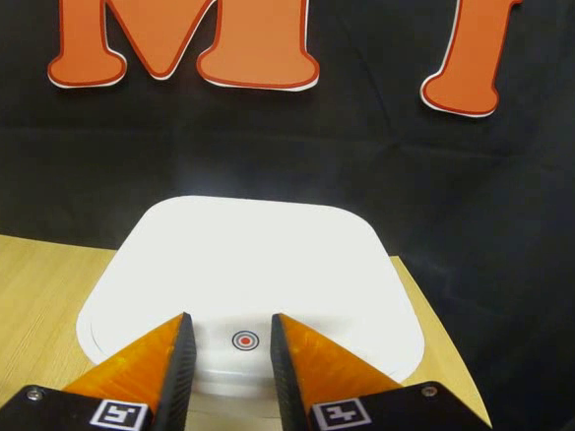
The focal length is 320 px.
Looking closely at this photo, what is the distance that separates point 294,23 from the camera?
28.8 centimetres

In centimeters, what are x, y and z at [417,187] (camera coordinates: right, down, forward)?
(22.8, -5.0, 51.3)

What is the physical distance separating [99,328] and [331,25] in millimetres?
390

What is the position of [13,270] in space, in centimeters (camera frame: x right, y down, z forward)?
(-53.2, 14.3, 44.3)

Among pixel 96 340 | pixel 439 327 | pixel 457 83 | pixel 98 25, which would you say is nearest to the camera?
pixel 96 340

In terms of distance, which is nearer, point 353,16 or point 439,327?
point 353,16

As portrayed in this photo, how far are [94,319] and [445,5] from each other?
1.692ft

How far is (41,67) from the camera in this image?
27.1 cm

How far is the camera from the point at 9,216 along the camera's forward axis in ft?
1.53

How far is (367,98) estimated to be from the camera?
37.8 cm

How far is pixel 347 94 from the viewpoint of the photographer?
0.37 metres

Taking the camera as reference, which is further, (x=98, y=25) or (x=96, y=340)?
(x=98, y=25)

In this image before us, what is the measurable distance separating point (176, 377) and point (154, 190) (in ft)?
1.33

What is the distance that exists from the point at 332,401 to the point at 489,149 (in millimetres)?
555

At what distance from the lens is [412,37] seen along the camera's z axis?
318 millimetres

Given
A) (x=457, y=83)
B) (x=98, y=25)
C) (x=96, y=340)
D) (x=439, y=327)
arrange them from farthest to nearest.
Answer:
(x=439, y=327) → (x=457, y=83) → (x=98, y=25) → (x=96, y=340)

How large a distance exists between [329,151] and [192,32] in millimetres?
252

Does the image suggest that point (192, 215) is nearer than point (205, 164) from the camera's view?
Yes

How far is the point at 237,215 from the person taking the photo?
0.29 meters

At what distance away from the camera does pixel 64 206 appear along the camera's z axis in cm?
46.0

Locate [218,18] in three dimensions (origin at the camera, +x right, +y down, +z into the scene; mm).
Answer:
(-64, -240, 271)

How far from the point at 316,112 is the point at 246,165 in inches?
5.06

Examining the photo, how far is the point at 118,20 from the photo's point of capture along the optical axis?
24.9cm
